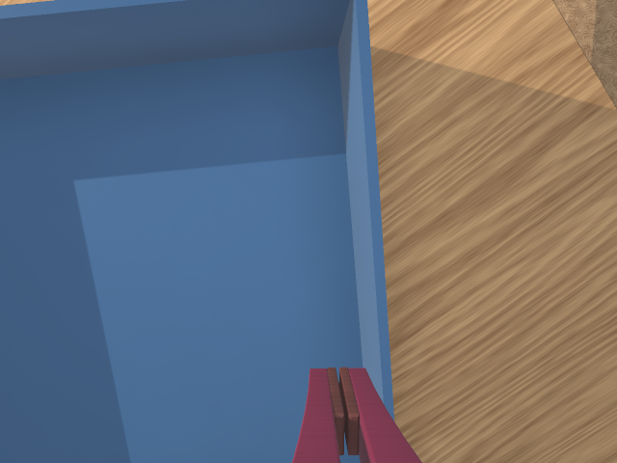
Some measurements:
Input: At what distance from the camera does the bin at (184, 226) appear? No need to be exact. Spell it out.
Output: seven inches
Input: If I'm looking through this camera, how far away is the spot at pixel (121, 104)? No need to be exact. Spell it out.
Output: seven inches
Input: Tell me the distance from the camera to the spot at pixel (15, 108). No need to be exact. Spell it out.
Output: seven inches
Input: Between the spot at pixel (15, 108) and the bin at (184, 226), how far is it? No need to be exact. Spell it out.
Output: four inches
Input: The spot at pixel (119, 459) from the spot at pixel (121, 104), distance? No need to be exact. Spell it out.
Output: eight inches
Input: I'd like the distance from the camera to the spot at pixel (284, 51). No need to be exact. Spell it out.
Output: seven inches
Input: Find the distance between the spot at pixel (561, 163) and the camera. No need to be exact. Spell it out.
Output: seven inches
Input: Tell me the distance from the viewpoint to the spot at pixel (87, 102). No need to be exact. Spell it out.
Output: seven inches
